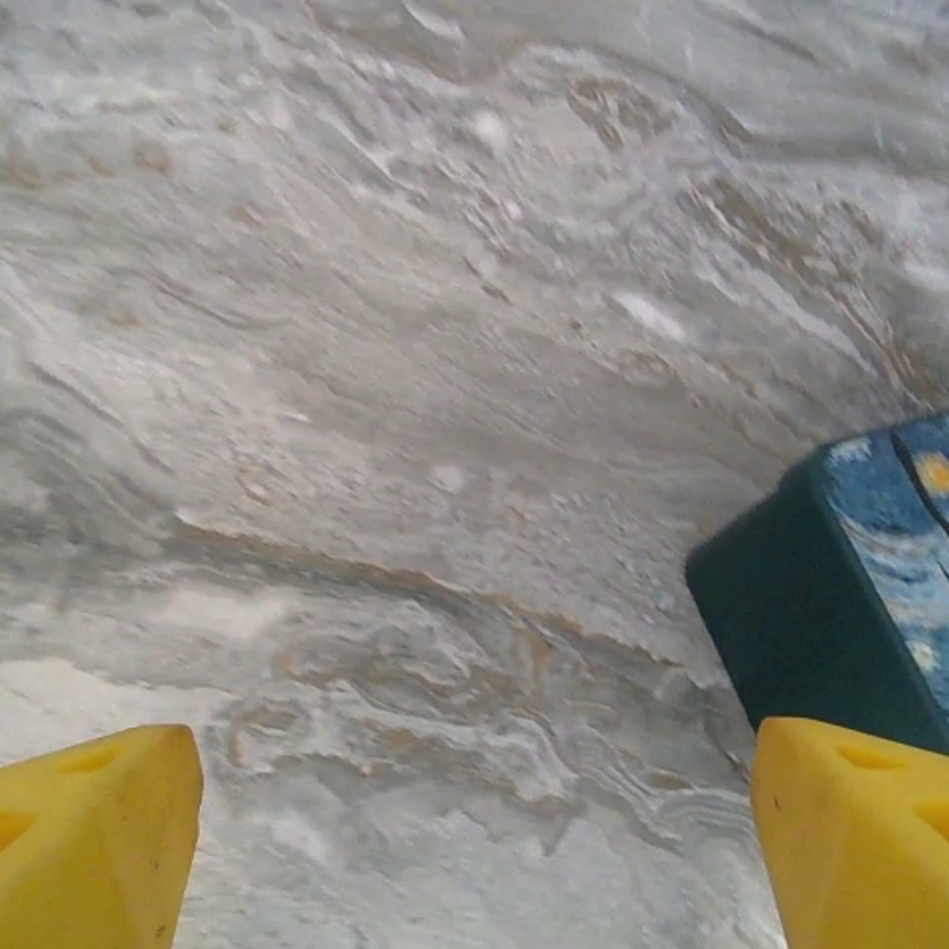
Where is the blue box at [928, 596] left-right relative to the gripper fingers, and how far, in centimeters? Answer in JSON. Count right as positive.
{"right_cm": 11.1}

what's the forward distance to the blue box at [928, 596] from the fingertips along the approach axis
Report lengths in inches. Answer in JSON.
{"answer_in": 3.5}

